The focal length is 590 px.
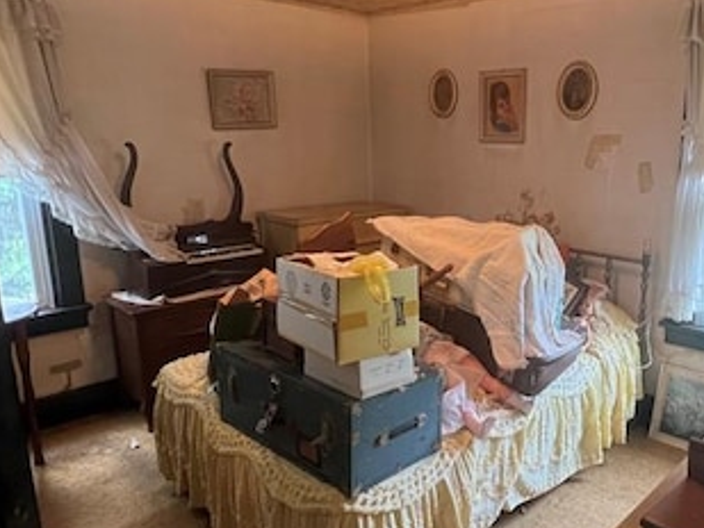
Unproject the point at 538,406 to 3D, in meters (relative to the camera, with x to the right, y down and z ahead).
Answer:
(0.76, 0.57, 2.25)

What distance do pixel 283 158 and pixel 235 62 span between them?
630 mm

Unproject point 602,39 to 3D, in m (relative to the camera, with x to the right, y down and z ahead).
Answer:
(1.32, -1.17, 2.87)

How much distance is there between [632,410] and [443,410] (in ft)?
4.58

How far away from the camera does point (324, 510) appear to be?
178 cm

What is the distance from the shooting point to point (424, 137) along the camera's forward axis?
399 centimetres

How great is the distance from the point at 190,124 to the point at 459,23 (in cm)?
171

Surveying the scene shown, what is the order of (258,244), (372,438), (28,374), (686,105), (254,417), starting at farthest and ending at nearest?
(258,244) → (28,374) → (686,105) → (254,417) → (372,438)

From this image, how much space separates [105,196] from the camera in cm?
338

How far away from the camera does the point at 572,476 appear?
8.62ft

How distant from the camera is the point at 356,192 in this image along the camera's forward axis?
4427 millimetres

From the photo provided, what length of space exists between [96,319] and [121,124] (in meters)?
1.08

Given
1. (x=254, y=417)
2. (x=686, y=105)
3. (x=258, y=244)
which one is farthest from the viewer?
(x=258, y=244)

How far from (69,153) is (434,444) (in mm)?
2401

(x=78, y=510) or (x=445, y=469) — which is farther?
(x=78, y=510)

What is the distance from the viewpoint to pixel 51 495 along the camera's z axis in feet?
9.72

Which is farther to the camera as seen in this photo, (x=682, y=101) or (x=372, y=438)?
(x=682, y=101)

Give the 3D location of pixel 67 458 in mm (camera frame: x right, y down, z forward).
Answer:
(-1311, 954, 3275)

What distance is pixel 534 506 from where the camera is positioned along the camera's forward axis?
2455mm

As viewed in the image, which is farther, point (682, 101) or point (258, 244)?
point (258, 244)

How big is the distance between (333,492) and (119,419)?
221 cm

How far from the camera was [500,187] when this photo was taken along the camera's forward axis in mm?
3557

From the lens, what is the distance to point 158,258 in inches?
136
